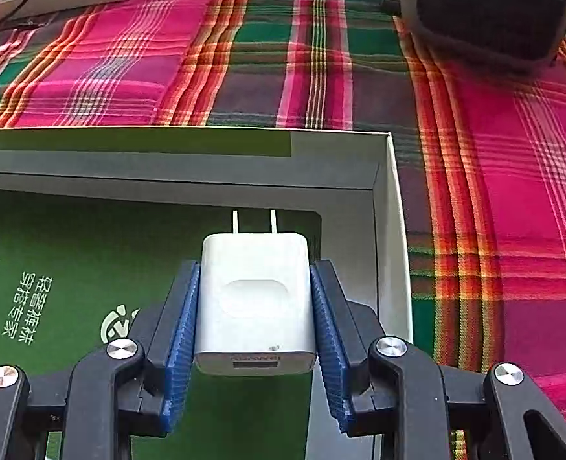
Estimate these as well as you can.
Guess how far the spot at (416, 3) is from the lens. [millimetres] 209 millimetres, roughly.
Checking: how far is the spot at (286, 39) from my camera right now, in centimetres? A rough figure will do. Roughly 24 centimetres from the viewpoint.
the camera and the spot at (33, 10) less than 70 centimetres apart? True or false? true
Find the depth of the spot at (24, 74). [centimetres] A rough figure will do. Its depth is about 23 centimetres.
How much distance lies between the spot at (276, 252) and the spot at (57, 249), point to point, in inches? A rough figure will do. Straight line: 4 inches.
